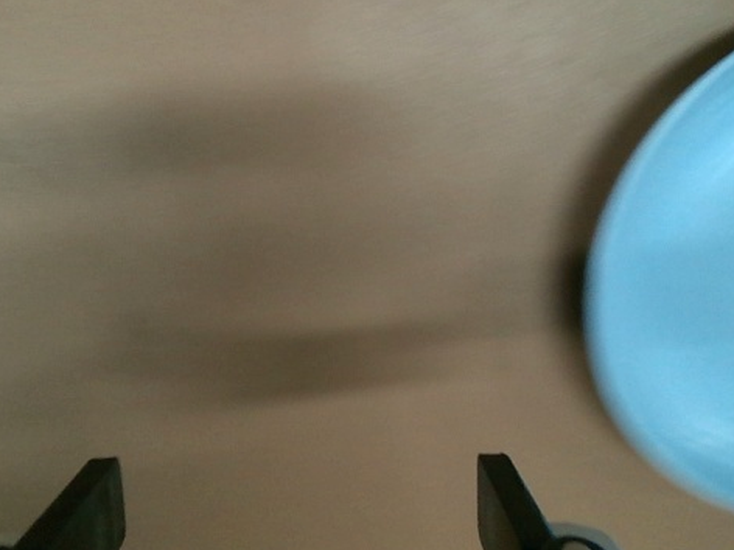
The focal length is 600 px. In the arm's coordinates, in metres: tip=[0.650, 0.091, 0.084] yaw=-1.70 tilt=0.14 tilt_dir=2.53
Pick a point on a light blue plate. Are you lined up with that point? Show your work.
Light blue plate: at (713, 272)
Going straight down, the gripper lands at: (326, 339)
Gap right in the image ≈ 0.150 m
Gap up in the image ≈ 0.030 m
Image right, in the arm's axes = (cos(yaw), sin(yaw)) = (cos(-1.70), sin(-1.70)) = (-0.129, -0.992)
Image up, in the arm's axes = (-sin(yaw), cos(yaw)) = (0.992, -0.129)
Move = gap right * image right + gap up * image up = 0.150 * (-0.129, -0.992) + 0.030 * (0.992, -0.129) = (0.010, -0.153) m
Target = tip + move = (0.650, 0.091) + (0.010, -0.153) = (0.660, -0.062) m
Distance to move = sqrt(0.010^2 + (-0.153)^2) = 0.153 m
Lined up (within 0.02 m)? 0.153 >= 0.02, so no
